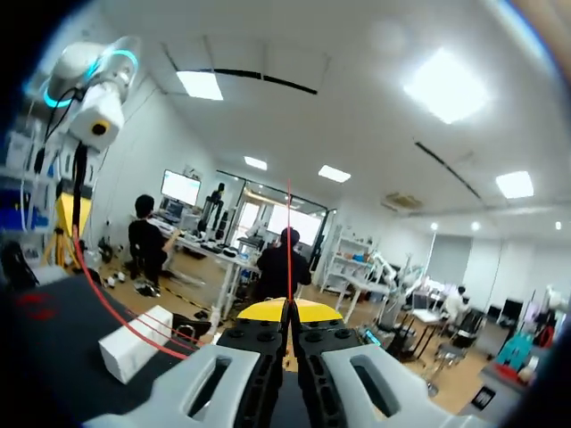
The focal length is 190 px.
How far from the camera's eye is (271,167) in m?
4.759

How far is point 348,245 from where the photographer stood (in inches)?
187.00

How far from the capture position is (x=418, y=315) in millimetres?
1555

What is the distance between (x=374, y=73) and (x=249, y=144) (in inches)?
119.20

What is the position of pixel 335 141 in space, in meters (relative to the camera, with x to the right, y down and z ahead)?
(0.656, -1.129, 2.550)

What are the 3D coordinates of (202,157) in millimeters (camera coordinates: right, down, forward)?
(-2427, -1674, 4585)

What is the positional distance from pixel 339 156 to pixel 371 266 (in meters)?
1.861

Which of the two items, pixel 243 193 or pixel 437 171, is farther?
pixel 243 193

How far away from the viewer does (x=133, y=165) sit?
2101 mm

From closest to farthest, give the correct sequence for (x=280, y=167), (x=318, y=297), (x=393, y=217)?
1. (x=318, y=297)
2. (x=280, y=167)
3. (x=393, y=217)

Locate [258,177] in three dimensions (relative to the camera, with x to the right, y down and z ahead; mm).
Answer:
(-983, -1238, 5632)

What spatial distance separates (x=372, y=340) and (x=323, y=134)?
9.707 ft

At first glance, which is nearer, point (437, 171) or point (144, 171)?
point (437, 171)

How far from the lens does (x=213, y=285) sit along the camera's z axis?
2.658 meters

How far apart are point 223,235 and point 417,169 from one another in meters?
4.997

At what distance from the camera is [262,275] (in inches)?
66.36

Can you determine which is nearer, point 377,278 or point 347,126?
point 347,126

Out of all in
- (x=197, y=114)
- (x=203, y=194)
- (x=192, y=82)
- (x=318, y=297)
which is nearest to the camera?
(x=192, y=82)

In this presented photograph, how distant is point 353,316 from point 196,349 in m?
3.418

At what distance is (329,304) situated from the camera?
3.590 meters

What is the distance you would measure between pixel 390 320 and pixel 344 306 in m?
1.482

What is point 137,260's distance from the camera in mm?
1436

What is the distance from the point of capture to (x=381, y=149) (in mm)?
2265
